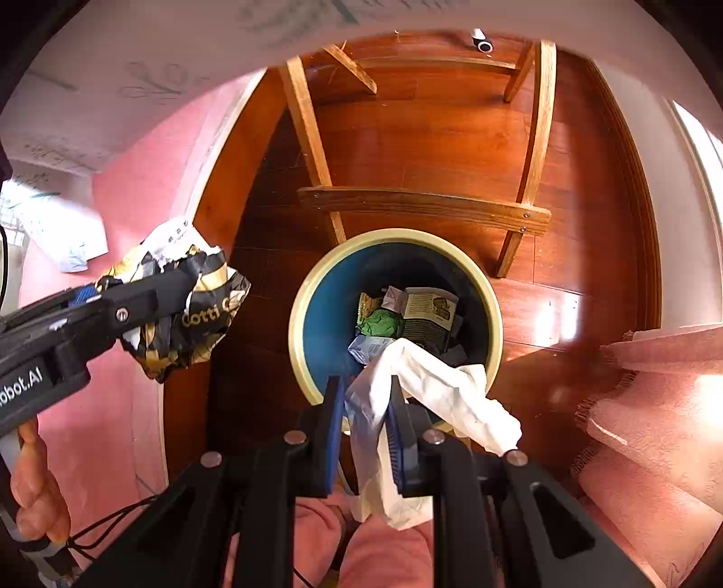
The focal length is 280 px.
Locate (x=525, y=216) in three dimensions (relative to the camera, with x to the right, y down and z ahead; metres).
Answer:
(0.246, -0.143, 0.347)

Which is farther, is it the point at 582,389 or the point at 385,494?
the point at 582,389

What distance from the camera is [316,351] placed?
313 millimetres

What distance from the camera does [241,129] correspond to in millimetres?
402

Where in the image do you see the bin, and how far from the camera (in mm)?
(307, 312), 293 mm

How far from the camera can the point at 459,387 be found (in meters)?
0.125

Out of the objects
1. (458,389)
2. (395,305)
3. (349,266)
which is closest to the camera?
(458,389)

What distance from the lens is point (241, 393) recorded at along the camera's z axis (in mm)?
633

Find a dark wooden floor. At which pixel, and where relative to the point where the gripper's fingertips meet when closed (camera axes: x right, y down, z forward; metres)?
(429, 149), offset (0.158, -0.417, 0.428)

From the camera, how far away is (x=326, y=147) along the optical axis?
2.090 ft

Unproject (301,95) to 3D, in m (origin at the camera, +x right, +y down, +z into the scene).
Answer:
(-0.078, -0.277, 0.269)

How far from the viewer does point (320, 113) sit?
65.7 cm

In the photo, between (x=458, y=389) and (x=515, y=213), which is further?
(x=515, y=213)

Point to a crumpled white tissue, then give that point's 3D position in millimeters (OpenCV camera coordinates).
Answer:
(434,389), at (35, 38, 127)

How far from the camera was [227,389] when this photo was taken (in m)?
0.647

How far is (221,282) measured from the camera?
4.14 inches

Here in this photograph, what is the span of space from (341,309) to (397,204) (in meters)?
0.189

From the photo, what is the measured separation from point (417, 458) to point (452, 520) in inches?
1.10

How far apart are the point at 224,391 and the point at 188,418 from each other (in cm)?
19.0

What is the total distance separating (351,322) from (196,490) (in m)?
0.354
